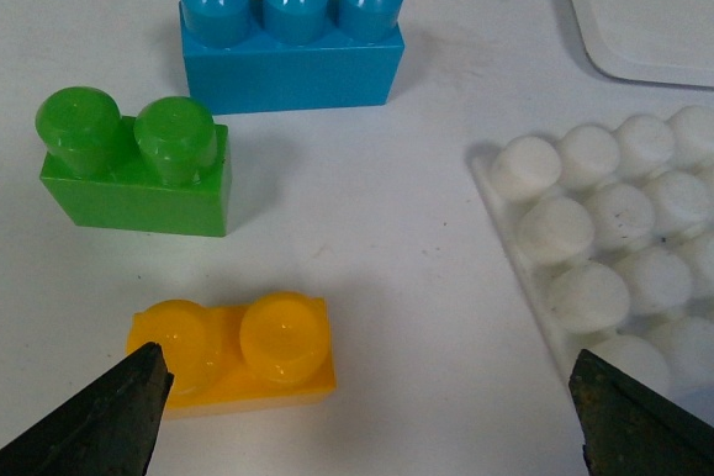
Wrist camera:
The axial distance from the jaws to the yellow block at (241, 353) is 40 mm.
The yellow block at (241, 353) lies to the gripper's left.
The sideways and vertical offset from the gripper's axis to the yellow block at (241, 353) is 34 mm to the left and 31 mm down.
